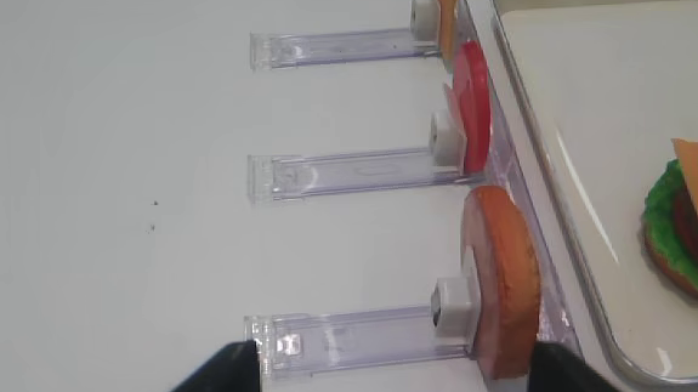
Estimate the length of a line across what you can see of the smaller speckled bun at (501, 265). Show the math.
Actual size ≈ 9.0 cm
Endpoints: (492, 186), (514, 376)
Size in the image = √((514 - 492)² + (376 - 186)²) = 191 px
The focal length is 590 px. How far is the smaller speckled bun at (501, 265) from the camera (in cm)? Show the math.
Distance = focal length × actual size / size in the image = 590 × 9.0 / 191 = 27.8 cm
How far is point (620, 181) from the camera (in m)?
0.404
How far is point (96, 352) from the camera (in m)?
0.354
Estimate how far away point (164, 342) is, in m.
0.355
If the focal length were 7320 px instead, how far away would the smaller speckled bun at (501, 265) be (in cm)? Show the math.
Distance = focal length × actual size / size in the image = 7320 × 9.0 / 191 = 344.9 cm
